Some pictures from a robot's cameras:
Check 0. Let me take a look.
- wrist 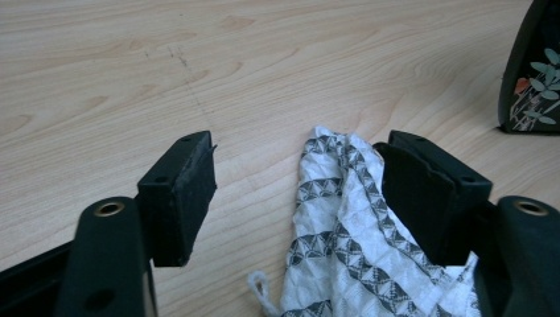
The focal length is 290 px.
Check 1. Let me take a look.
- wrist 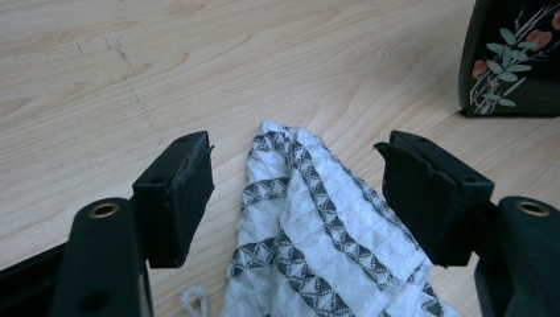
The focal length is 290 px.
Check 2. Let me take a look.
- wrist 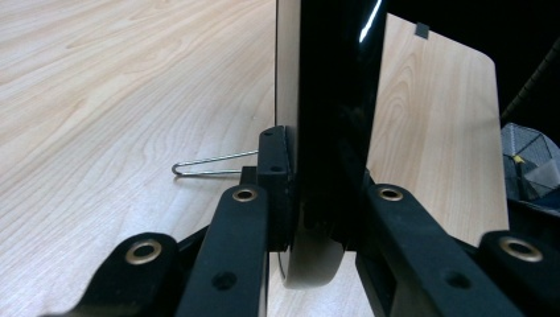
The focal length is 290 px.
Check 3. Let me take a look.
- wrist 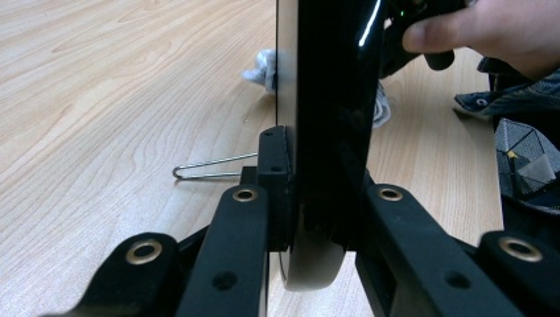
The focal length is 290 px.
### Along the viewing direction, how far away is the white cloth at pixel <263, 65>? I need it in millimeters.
252 millimeters.

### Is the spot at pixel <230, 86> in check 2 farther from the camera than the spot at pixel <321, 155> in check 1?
Yes.

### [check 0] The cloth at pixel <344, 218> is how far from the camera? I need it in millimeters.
157 millimeters.

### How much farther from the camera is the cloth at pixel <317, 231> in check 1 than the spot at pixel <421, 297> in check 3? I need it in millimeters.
98 millimeters.

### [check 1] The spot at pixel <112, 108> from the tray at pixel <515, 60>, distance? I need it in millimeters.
290 millimeters.

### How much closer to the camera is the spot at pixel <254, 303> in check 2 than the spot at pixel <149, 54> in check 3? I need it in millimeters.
229 millimeters.

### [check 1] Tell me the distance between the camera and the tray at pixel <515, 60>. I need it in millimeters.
205 millimeters.

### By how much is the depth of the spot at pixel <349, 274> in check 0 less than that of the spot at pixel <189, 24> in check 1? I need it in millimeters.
121 millimeters.

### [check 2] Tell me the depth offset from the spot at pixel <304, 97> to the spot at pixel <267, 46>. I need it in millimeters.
262 millimeters.

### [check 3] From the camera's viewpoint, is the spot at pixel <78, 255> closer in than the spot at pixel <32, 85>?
Yes.

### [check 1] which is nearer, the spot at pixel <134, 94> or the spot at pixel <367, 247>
The spot at pixel <367, 247>.

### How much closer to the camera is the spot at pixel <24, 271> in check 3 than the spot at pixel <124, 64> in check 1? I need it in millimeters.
75 millimeters.

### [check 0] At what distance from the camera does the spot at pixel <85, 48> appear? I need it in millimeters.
246 millimeters.

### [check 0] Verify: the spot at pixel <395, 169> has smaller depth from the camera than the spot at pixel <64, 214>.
Yes.

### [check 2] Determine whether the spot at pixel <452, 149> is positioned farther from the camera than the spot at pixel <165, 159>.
Yes.

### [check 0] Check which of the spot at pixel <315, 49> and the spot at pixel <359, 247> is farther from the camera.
The spot at pixel <315, 49>.

